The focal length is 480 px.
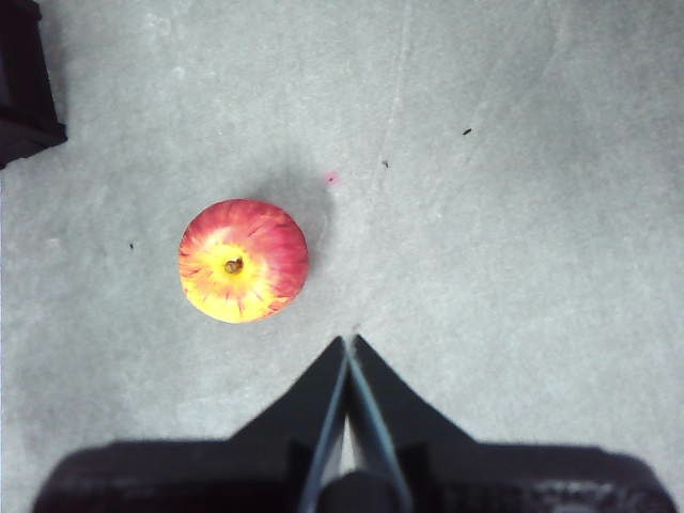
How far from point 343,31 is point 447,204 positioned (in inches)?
5.39

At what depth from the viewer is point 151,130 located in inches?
14.22

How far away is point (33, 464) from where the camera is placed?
381 millimetres

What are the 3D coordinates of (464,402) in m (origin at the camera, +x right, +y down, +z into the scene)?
(0.069, 0.089, 0.293)

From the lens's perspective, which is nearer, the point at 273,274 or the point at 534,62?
the point at 273,274

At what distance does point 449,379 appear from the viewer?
296 millimetres

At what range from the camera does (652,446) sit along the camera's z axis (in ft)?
0.868

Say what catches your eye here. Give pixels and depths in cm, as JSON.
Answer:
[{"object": "table", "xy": [513, 214], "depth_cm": 29.0}, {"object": "streaked red apple", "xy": [243, 261], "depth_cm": 27.2}]

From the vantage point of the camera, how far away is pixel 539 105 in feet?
0.947

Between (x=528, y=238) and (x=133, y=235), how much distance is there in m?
0.279

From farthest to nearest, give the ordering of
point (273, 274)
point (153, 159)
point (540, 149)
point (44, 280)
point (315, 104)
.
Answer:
point (44, 280) > point (153, 159) > point (315, 104) > point (540, 149) > point (273, 274)

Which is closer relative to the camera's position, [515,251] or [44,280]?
[515,251]

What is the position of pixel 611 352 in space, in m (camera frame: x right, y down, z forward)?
(0.147, 0.055, 0.272)

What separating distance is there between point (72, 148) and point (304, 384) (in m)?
0.367

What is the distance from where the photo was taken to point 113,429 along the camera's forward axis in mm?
362

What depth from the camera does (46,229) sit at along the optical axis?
0.385 meters

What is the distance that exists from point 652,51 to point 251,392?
1.064ft

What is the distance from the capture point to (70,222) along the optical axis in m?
0.379
